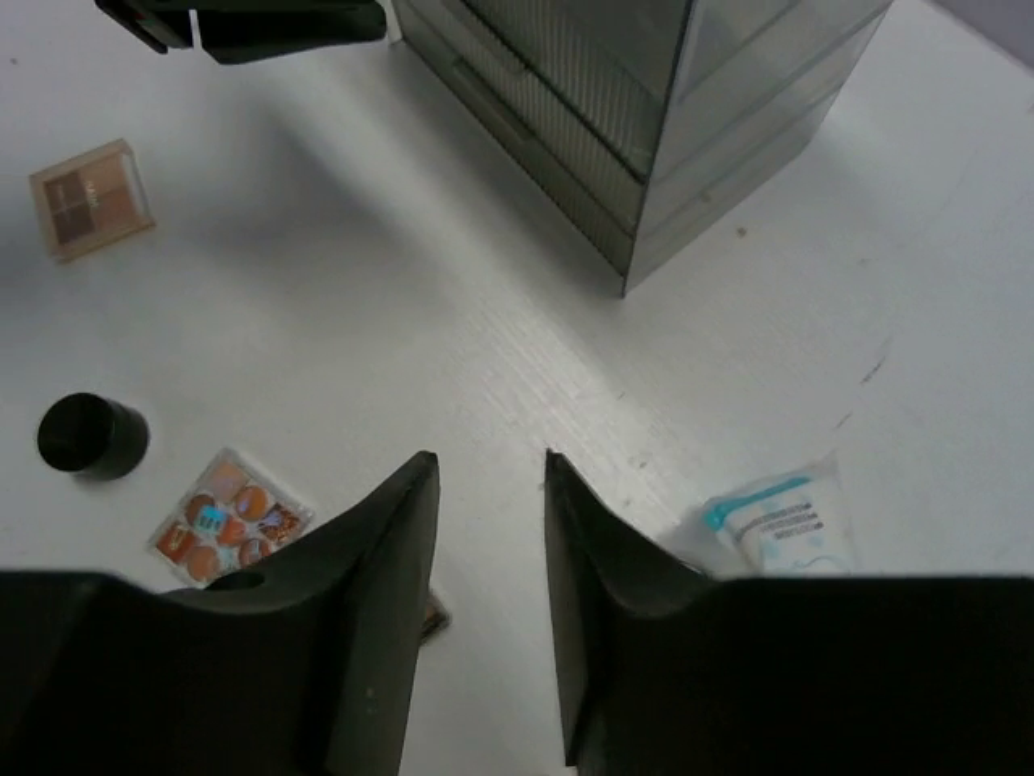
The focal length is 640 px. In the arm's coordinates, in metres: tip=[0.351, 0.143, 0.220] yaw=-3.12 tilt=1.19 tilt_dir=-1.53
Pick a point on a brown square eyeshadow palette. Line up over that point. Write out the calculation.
Brown square eyeshadow palette: pixel (235, 518)
Spot straight below the gripper: (523, 541)
Error right in the image ≈ -0.164 m
Error up in the image ≈ 0.012 m
Image right, in the arm's axes = (cos(yaw), sin(yaw)) = (cos(-3.12), sin(-3.12)) = (-1.000, -0.022)
Image up, in the arm's axes = (-sin(yaw), cos(yaw)) = (0.022, -1.000)
Move = error right · image right + error up · image up = -0.164 · (-1.000, -0.022) + 0.012 · (0.022, -1.000) = (0.164, -0.008) m
New position = tip + move = (0.351, 0.143) + (0.164, -0.008) = (0.515, 0.135) m
Length of the move = √(0.164² + (-0.008)²) = 0.164 m
Lined up before the move (within 0.02 m)? 0.164 ≥ 0.02, so no
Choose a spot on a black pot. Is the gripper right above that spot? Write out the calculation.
Black pot: pixel (91, 437)
Spot straight below the gripper: (523, 541)
Error right in the image ≈ -0.237 m
Error up in the image ≈ 0.052 m
Image right, in the arm's axes = (cos(yaw), sin(yaw)) = (cos(-3.12), sin(-3.12)) = (-1.000, -0.022)
Image up, in the arm's axes = (-sin(yaw), cos(yaw)) = (0.022, -1.000)
Move = error right · image right + error up · image up = -0.237 · (-1.000, -0.022) + 0.052 · (0.022, -1.000) = (0.238, -0.047) m
New position = tip + move = (0.351, 0.143) + (0.238, -0.047) = (0.589, 0.096) m
Length of the move = √(0.238² + (-0.047)²) = 0.243 m
Lined up (within 0.02 m)? 0.243 ≥ 0.02, so no
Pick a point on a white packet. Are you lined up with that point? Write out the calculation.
White packet: pixel (784, 521)
Spot straight below the gripper: (523, 541)
Error right in the image ≈ 0.126 m
Error up in the image ≈ 0.006 m
Image right, in the arm's axes = (cos(yaw), sin(yaw)) = (cos(-3.12), sin(-3.12)) = (-1.000, -0.022)
Image up, in the arm's axes = (-sin(yaw), cos(yaw)) = (0.022, -1.000)
Move = error right · image right + error up · image up = 0.126 · (-1.000, -0.022) + 0.006 · (0.022, -1.000) = (-0.126, -0.009) m
New position = tip + move = (0.351, 0.143) + (-0.126, -0.009) = (0.225, 0.134) m
Length of the move = √((-0.126)² + (-0.009)²) = 0.126 m
Lined up (within 0.02 m)? 0.126 ≥ 0.02, so no
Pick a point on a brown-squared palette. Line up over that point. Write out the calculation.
Brown-squared palette: pixel (91, 202)
Spot straight below the gripper: (523, 541)
Error right in the image ≈ -0.289 m
Error up in the image ≈ 0.217 m
Image right, in the arm's axes = (cos(yaw), sin(yaw)) = (cos(-3.12), sin(-3.12)) = (-1.000, -0.022)
Image up, in the arm's axes = (-sin(yaw), cos(yaw)) = (0.022, -1.000)
Move = error right · image right + error up · image up = -0.289 · (-1.000, -0.022) + 0.217 · (0.022, -1.000) = (0.294, -0.211) m
New position = tip + move = (0.351, 0.143) + (0.294, -0.211) = (0.645, -0.068) m
Length of the move = √(0.294² + (-0.211)²) = 0.362 m
Lined up before the move (within 0.02 m)? 0.362 ≥ 0.02, so no
